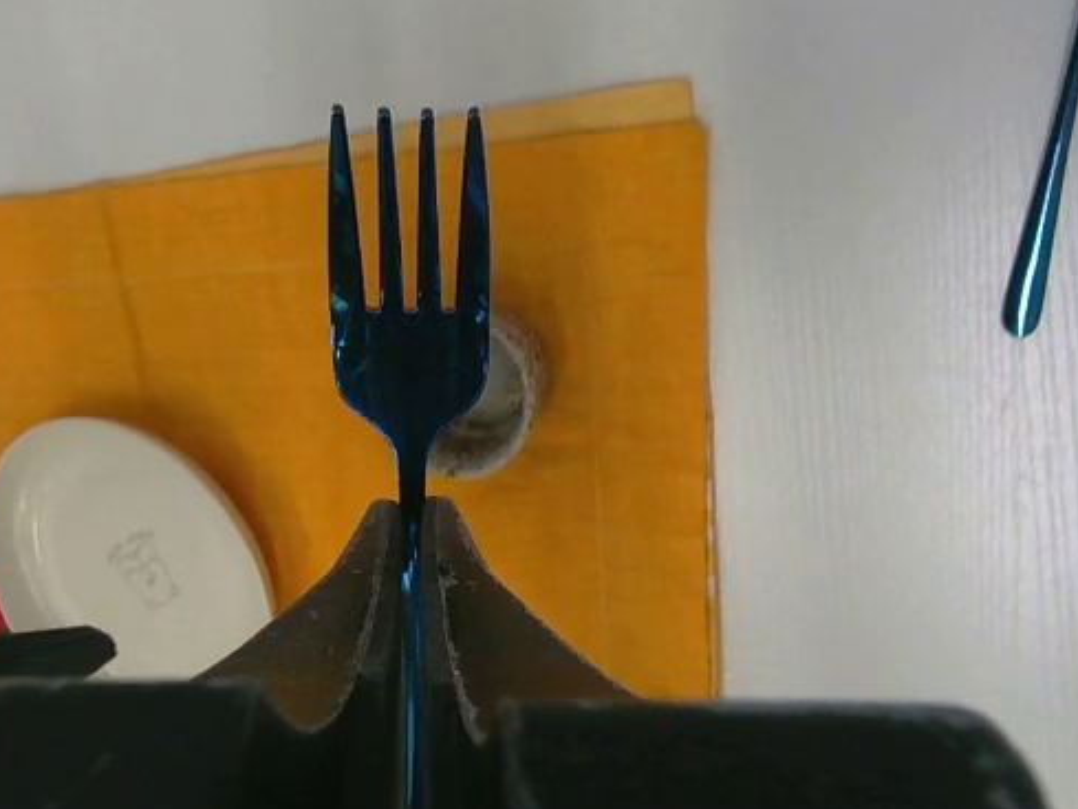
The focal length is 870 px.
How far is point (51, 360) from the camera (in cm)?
47.8
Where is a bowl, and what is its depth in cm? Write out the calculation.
Position in the image: (503, 393)
Edges: (464, 476), (531, 332)
Apparent span = sqrt((531 - 464)^2 + (476 - 332)^2) = 159 px
Actual span: about 6.5 cm
Distance = focal length * actual span / apparent span = 870 * 6.5 / 159 = 35.6 cm
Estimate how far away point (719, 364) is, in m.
0.346
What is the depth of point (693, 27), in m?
0.318
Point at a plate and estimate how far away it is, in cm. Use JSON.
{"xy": [128, 536], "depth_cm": 48.6}
